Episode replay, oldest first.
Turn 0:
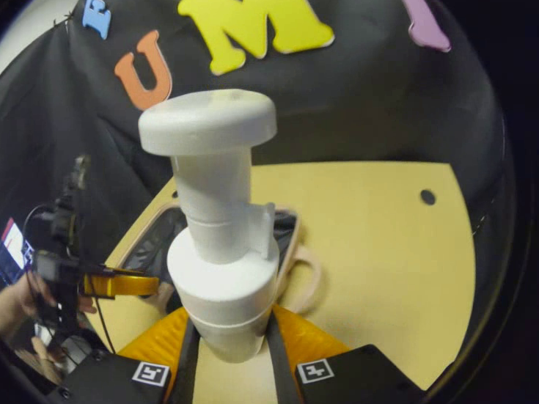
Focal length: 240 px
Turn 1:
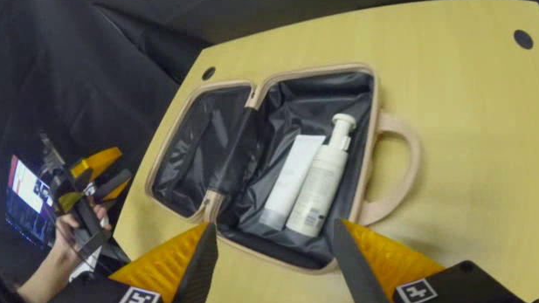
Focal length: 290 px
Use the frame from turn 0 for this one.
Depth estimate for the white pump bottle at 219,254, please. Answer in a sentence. The z-distance from the camera to the white pump bottle at 219,254 is 76 millimetres.
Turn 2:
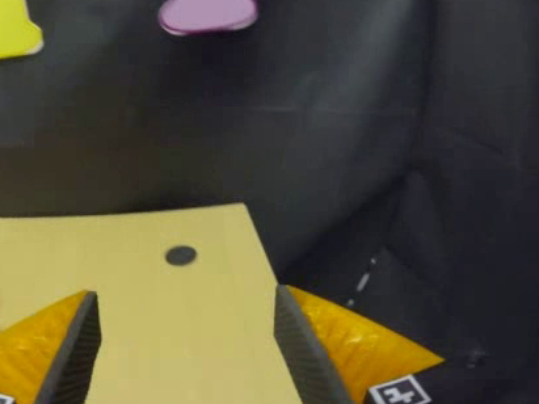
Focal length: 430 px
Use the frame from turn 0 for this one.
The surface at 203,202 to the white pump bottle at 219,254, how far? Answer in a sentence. The surface at 203,202 and the white pump bottle at 219,254 sit about 24 millimetres from each other.
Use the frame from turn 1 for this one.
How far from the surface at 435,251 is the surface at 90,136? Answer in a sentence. Measured in 3D, the distance from the surface at 90,136 to the surface at 435,251 is 1216 millimetres.
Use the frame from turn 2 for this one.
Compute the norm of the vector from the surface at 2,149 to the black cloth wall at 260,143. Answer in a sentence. The surface at 2,149 and the black cloth wall at 260,143 are 501 millimetres apart.
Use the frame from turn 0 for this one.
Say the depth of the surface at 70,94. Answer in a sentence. Measured from the camera, the surface at 70,94 is 526 millimetres away.
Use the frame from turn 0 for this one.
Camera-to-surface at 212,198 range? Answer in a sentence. Along the camera's viewing axis, the surface at 212,198 is 62 millimetres out.
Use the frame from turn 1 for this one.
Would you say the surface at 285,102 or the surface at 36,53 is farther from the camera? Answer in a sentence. Of the surface at 285,102 and the surface at 36,53, the one sitting further away is the surface at 36,53.
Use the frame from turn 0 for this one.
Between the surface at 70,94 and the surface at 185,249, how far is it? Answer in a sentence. Taking depth into account, the surface at 185,249 and the surface at 70,94 are 880 millimetres apart.
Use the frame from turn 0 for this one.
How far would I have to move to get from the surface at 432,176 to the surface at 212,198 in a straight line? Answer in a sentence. The estimated distance from the surface at 212,198 to the surface at 432,176 is 638 millimetres.
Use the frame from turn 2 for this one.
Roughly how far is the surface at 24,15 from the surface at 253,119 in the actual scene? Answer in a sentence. Taking depth into account, the surface at 24,15 and the surface at 253,119 are 465 millimetres apart.
